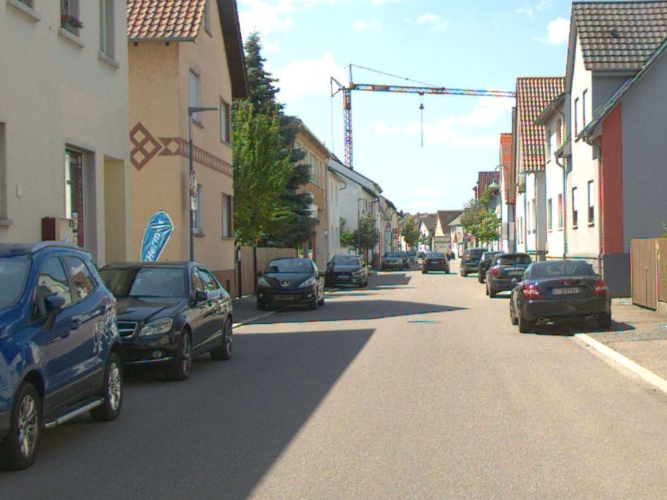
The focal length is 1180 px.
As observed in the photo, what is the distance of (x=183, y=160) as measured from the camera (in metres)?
29.4

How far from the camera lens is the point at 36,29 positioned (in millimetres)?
18939

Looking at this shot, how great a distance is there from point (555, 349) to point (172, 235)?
9.63 metres

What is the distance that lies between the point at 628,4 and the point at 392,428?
31.5 metres

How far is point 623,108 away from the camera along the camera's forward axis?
114ft

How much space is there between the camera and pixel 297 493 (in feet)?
25.1

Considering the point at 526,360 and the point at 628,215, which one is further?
the point at 628,215

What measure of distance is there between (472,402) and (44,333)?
15.0 ft

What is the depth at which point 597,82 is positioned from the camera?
3665 cm

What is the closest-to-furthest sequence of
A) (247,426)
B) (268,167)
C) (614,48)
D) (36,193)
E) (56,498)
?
(56,498), (247,426), (36,193), (614,48), (268,167)

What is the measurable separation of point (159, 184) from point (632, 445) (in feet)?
69.9

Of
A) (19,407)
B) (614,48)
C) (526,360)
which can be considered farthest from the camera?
(614,48)

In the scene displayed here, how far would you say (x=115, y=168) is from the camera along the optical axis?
2416cm

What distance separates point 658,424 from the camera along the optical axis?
10.3 metres

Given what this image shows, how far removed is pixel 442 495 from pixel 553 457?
1.61 m

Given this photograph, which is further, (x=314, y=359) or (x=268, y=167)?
(x=268, y=167)

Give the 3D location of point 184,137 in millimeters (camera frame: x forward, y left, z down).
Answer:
(29779, 3677, -2681)

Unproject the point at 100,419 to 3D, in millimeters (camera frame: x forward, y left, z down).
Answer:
(11413, 2194, 1534)

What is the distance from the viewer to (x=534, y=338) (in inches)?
807

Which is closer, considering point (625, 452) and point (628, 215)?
point (625, 452)

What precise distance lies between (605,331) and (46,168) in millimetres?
10145

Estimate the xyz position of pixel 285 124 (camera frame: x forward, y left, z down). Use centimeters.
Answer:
(5162, 203, -520)

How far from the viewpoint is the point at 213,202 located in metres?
34.2
